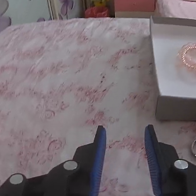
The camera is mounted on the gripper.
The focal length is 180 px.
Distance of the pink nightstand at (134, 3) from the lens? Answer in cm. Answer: 167.9 centimeters
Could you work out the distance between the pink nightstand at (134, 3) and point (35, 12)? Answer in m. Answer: 1.049 meters
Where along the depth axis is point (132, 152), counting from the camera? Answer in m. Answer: 0.155 meters
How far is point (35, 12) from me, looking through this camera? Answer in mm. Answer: 1175 millimeters
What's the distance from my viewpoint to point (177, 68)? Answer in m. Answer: 0.228 meters
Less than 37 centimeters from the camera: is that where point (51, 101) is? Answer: yes
